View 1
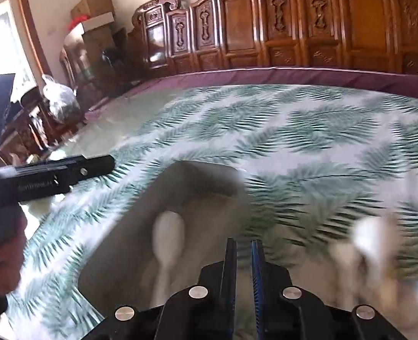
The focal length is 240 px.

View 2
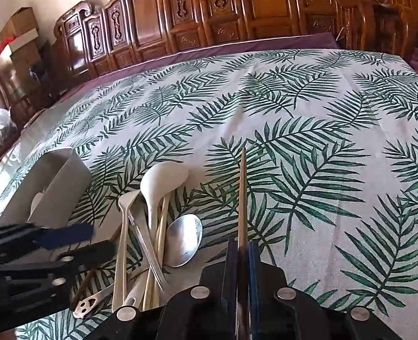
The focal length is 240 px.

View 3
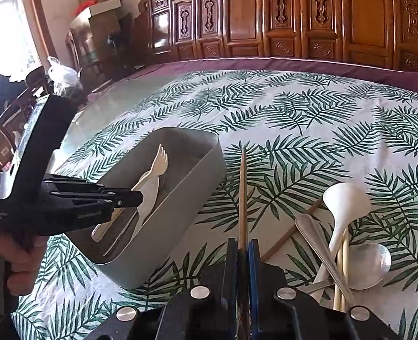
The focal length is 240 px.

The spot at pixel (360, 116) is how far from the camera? Roughly 354mm
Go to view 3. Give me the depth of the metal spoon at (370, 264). Roughly 154mm
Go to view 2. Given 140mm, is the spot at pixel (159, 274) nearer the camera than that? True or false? False
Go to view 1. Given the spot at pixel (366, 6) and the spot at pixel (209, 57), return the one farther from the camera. The spot at pixel (209, 57)
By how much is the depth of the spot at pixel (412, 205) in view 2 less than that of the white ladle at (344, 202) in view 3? 47mm
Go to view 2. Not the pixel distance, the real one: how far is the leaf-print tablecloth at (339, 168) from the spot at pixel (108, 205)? Roughly 267mm
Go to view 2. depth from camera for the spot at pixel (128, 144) Roughly 364mm
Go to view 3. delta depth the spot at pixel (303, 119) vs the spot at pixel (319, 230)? Roughly 169mm
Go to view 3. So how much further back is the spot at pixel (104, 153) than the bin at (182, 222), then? Roughly 218mm
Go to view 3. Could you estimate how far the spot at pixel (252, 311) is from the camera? Roughly 70mm
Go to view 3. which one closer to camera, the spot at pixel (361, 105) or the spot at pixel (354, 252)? The spot at pixel (354, 252)
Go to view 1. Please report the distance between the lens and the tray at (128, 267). Roughly 267mm
